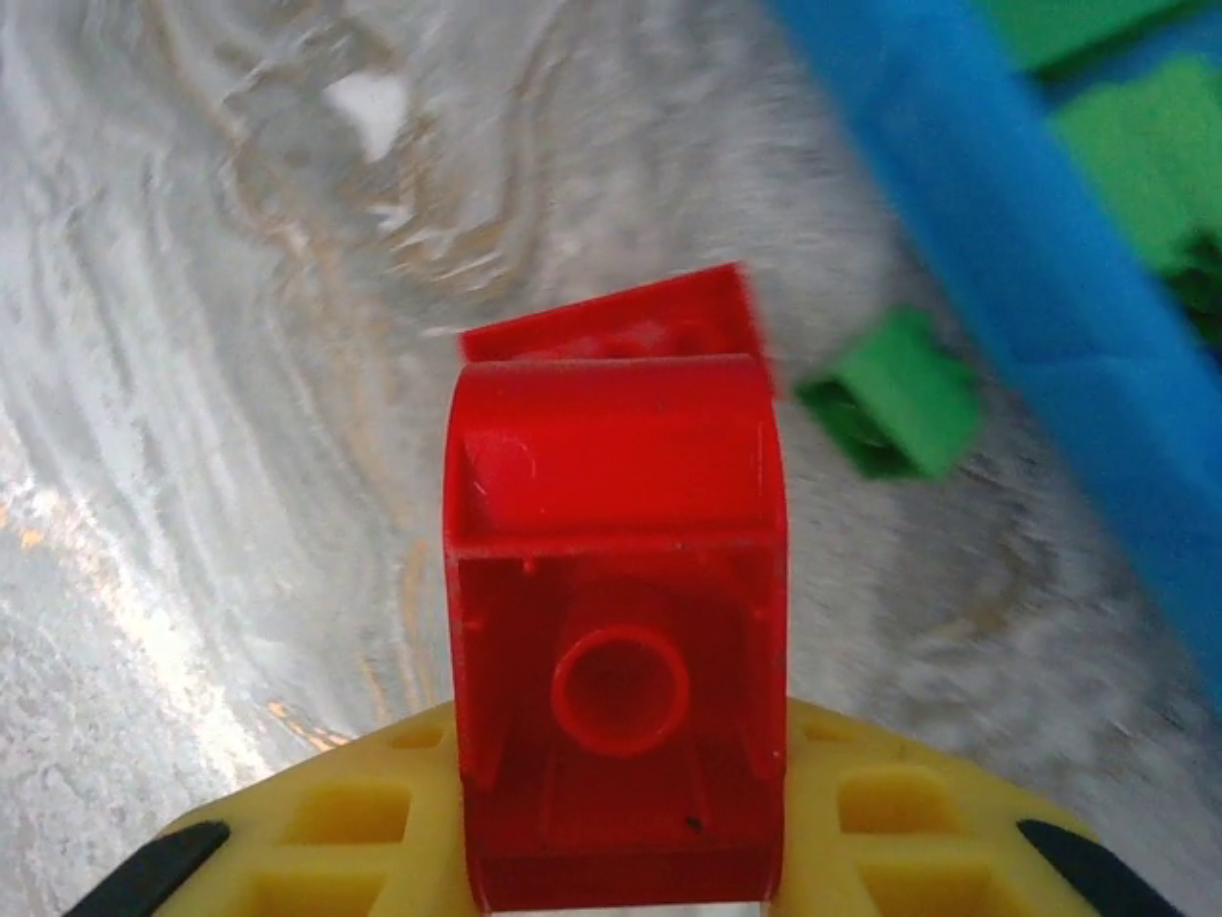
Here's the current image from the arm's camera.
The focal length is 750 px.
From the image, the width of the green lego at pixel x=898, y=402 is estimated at 3.3 cm.
